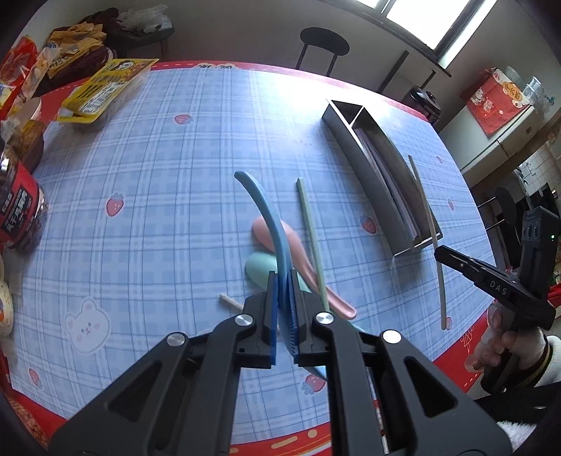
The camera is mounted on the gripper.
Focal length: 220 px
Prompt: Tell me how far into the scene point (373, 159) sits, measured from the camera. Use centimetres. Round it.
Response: Around 34cm

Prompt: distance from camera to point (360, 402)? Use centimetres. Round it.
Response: Around 4cm

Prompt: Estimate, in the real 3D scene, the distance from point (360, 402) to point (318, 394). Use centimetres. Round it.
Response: Around 19cm

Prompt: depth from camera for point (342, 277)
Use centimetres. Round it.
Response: Around 24cm

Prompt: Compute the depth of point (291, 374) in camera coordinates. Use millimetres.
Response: Around 178mm

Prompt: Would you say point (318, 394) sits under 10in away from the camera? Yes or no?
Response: Yes

